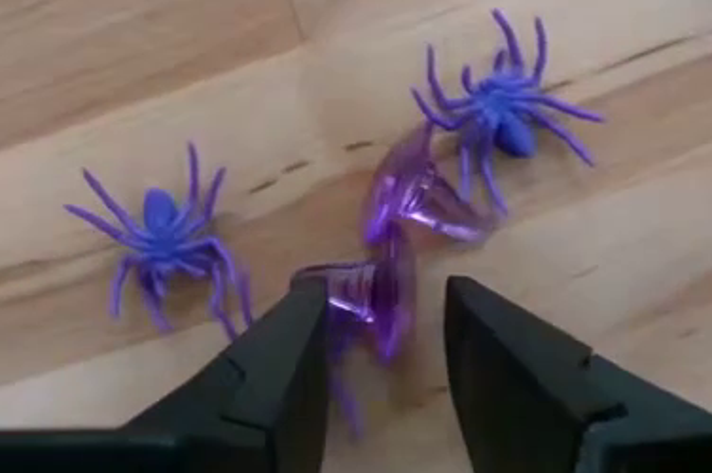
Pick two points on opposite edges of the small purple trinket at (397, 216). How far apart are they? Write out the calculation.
Actual span ≈ 1.8 cm
Opposite edges: (366, 237), (448, 184)
Span in pixels = √((448 − 366)² + (237 − 184)²) = 98 px
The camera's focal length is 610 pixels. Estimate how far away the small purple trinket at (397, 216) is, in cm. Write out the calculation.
Depth = focal length × actual span ÷ span in pixels = 610 × 1.8 ÷ 98 = 11.2 cm
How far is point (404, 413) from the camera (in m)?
0.113
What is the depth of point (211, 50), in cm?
11.8
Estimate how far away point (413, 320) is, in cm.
11.3
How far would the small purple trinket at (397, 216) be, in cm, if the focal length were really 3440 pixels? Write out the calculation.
Depth = focal length × actual span ÷ span in pixels = 3440 × 1.8 ÷ 98 = 63.2 cm
